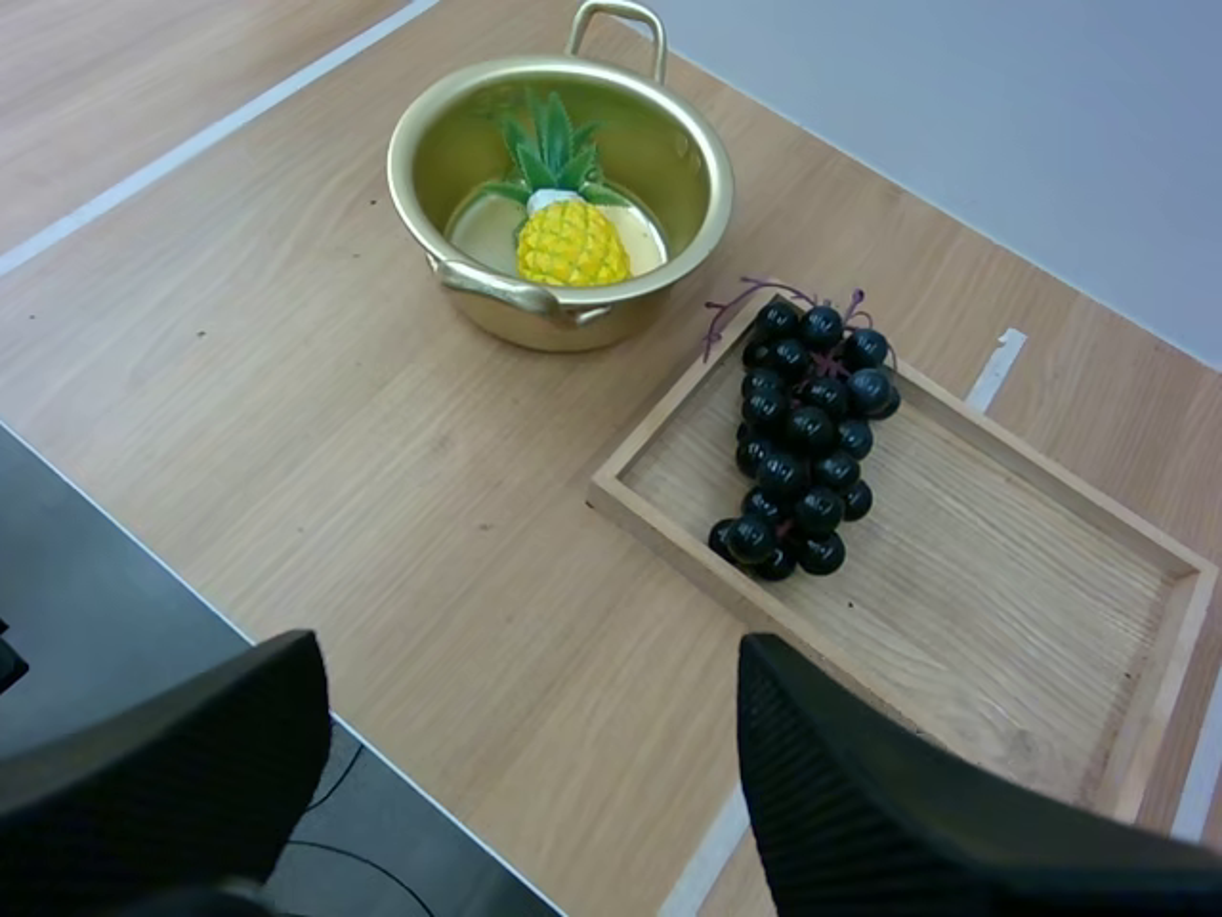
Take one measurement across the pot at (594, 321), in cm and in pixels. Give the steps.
Real size ≈ 15.8 cm
Edges: (498, 59), (642, 327)
Size in pixels = √((642 - 498)² + (327 - 59)²) = 304 px
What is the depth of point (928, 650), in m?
0.33
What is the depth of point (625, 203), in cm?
40.3
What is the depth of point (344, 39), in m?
0.48
